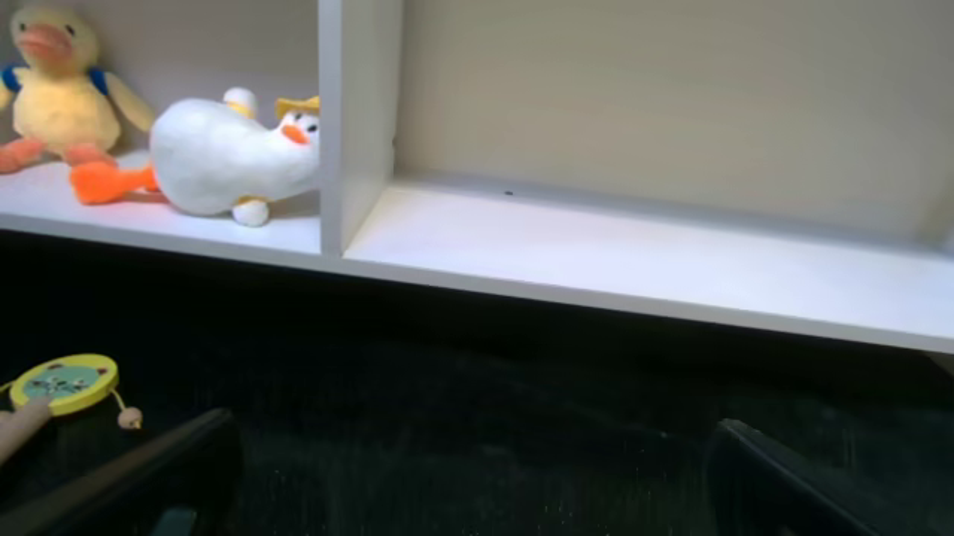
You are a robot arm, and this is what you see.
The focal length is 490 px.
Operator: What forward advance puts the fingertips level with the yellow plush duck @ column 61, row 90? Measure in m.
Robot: 0.312 meters.
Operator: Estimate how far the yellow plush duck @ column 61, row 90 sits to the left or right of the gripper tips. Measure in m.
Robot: Left 0.318 meters.
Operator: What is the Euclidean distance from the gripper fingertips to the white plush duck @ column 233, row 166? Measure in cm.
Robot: 27.8 centimeters.
